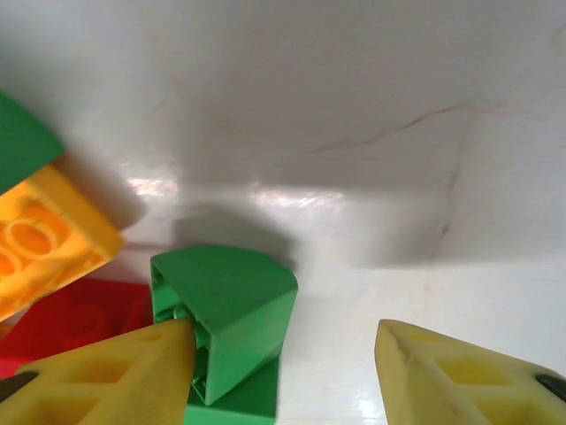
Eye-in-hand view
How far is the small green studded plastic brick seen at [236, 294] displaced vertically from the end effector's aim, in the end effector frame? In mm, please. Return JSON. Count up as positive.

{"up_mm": 11}

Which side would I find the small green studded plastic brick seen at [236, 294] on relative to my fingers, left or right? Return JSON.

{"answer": "left"}

